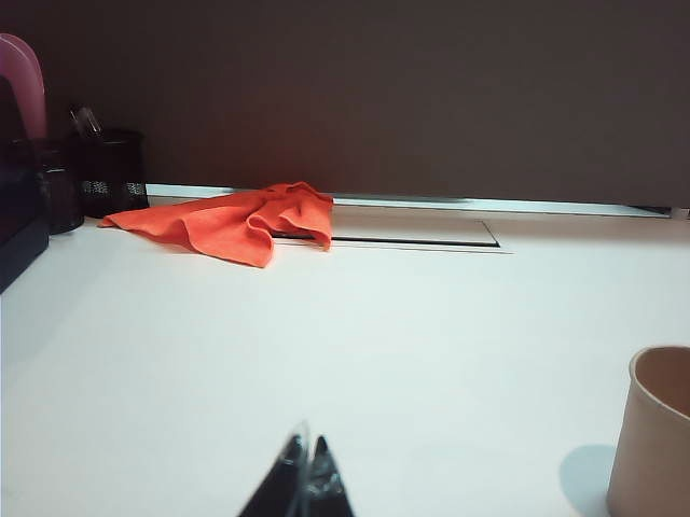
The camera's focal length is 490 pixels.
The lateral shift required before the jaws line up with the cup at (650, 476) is 155 mm right.
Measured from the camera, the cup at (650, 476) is 243 mm away.
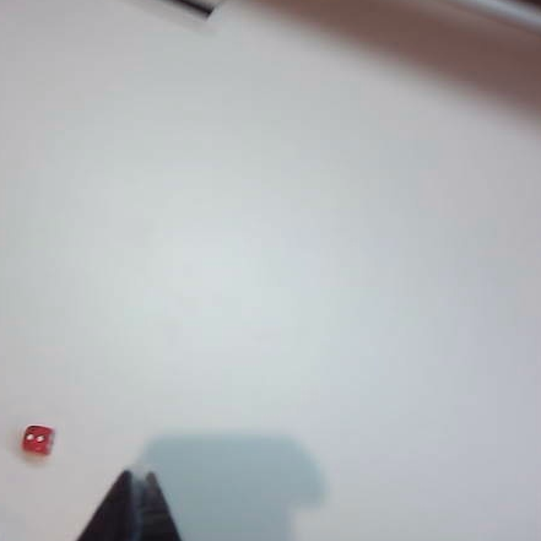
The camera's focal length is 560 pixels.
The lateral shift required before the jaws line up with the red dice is 66 mm left.
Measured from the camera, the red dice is 270 mm away.
